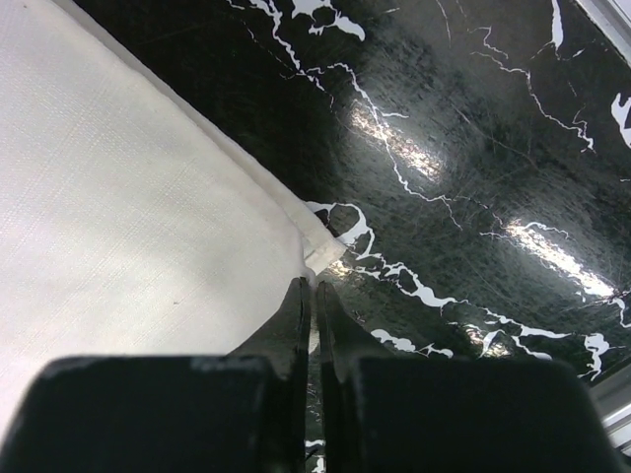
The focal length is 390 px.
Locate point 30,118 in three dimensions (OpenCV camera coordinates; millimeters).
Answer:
(-103, -43, 136)

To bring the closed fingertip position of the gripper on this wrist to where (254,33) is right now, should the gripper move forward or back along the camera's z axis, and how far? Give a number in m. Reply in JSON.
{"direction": "back", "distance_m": 0.023}

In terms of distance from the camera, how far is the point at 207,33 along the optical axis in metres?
0.126

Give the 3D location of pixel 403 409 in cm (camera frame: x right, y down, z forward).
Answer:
(0.7, 1.4, 3.1)

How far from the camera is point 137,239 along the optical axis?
16.4cm

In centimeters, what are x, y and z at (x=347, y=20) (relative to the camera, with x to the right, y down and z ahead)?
(0.9, -7.3, 12.6)

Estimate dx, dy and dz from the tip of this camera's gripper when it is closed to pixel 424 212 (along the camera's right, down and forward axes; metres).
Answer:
(0.047, -0.032, 0.016)

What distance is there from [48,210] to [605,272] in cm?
25.5

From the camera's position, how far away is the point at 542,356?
219 mm

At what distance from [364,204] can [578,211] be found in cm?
9.6

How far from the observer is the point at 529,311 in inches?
7.88

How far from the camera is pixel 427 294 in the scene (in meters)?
0.190

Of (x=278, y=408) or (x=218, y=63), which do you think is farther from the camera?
(x=218, y=63)

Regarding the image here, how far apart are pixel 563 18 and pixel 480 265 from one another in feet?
0.335

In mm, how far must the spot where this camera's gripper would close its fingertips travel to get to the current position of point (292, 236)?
29

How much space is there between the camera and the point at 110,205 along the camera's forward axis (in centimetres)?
15.5

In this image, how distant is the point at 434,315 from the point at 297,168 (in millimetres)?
106

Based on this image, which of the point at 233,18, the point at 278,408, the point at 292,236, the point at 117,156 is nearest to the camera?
the point at 278,408

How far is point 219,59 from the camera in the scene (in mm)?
130

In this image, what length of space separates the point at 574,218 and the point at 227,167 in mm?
152

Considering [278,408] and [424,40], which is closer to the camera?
[278,408]

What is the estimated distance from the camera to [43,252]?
16.4 centimetres

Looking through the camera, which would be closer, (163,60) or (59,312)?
(163,60)

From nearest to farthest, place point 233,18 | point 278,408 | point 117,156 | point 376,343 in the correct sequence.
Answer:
point 278,408, point 376,343, point 233,18, point 117,156

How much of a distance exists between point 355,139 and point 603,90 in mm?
94

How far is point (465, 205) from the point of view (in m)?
0.165

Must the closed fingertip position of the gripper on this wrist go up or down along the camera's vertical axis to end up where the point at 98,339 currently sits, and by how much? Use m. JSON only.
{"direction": "down", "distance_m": 0.030}
